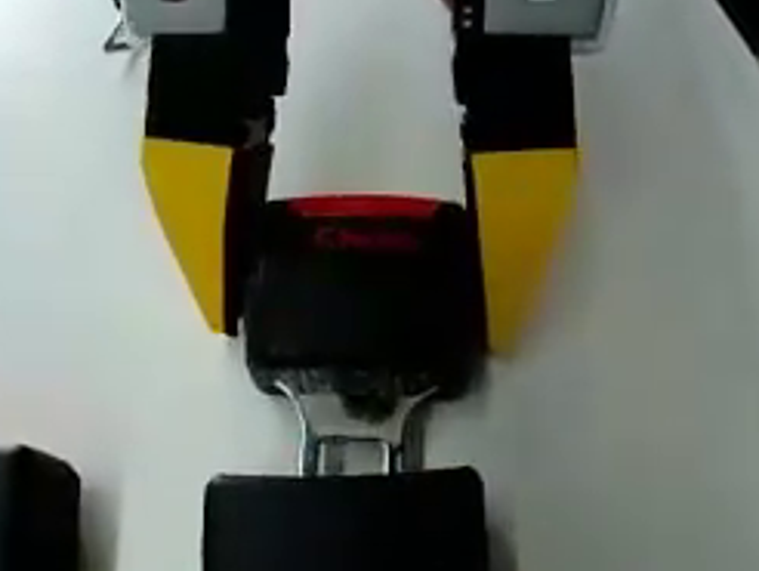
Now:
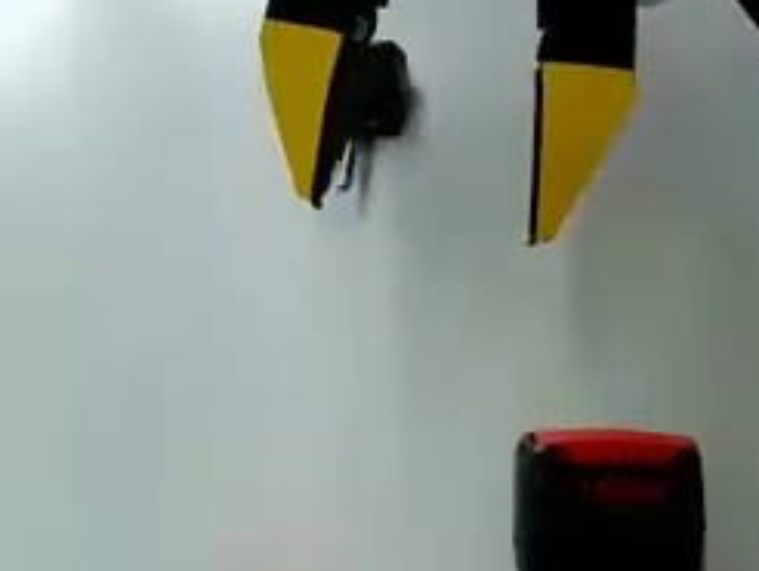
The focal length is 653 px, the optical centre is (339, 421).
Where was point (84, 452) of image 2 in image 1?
out of view
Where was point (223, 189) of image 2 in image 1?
[40, 63]
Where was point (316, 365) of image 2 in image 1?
[80, 209]
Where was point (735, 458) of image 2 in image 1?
[552, 297]
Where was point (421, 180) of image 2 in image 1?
hidden
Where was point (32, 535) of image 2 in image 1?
out of view
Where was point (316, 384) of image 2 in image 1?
[76, 226]
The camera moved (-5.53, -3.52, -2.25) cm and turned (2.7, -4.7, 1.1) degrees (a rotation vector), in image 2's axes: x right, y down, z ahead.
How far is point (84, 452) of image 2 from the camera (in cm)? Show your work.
Match in image 1: out of view, so can't triangulate
Estimated depth ≈ 20.7 cm
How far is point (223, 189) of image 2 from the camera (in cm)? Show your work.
Match in image 1: (40, 63)
Lens distortion: too large to triangulate
Estimated depth ≈ 24.3 cm
